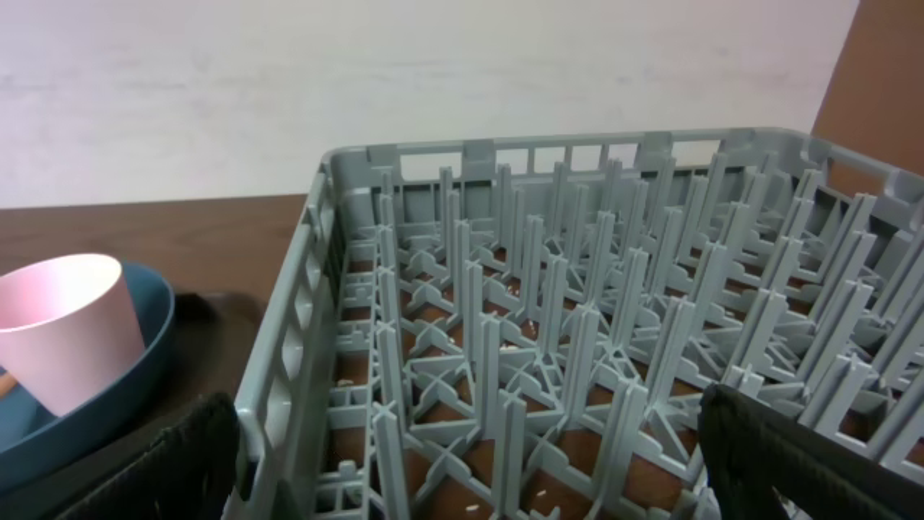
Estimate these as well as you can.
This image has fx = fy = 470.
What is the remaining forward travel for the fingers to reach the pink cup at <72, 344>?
Approximately 5.4 inches.
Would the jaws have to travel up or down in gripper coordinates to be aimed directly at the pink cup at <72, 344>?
Down.
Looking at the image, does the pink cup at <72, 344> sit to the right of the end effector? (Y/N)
N.
